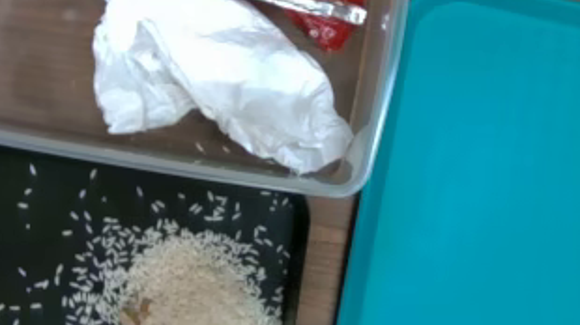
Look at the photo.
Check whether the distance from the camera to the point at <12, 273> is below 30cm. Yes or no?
no
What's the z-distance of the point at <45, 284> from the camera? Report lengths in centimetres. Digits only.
43.4
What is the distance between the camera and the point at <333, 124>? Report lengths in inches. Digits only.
15.7
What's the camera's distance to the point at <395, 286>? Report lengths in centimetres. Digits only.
42.7
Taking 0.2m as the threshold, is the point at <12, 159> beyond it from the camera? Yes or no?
yes
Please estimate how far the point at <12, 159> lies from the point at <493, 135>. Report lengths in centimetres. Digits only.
33.6
